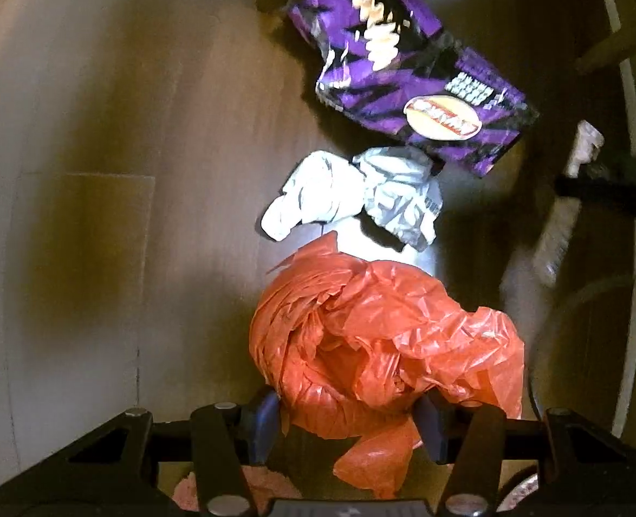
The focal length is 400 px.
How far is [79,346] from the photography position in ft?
0.96

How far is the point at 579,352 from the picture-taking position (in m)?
0.35

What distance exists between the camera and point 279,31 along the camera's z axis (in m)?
0.32

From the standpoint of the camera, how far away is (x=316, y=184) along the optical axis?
306 mm

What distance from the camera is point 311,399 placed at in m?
0.12

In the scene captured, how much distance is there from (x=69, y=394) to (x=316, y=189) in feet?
0.89

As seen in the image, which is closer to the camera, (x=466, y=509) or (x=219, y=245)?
(x=466, y=509)

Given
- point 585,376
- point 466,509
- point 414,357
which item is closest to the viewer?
point 466,509

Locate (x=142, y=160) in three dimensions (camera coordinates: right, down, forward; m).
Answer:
(-0.144, -0.082, 0.305)

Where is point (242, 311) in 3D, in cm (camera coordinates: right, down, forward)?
(-5.9, 4.0, 31.0)

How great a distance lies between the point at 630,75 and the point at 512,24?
0.18 meters

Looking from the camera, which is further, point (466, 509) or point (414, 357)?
point (414, 357)

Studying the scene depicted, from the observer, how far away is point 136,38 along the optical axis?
308 mm

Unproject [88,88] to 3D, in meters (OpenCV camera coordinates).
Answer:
(-0.209, -0.156, 0.301)

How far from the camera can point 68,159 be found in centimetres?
29.7

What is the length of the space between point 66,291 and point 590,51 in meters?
0.59

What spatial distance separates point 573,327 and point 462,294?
138 millimetres

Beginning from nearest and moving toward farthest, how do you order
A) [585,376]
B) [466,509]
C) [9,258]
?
[466,509], [9,258], [585,376]

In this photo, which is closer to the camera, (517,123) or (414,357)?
(414,357)

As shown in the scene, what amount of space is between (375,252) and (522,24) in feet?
1.07

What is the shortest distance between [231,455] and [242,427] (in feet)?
0.07

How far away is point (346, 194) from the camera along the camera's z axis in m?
0.30

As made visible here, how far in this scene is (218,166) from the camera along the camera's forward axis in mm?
313
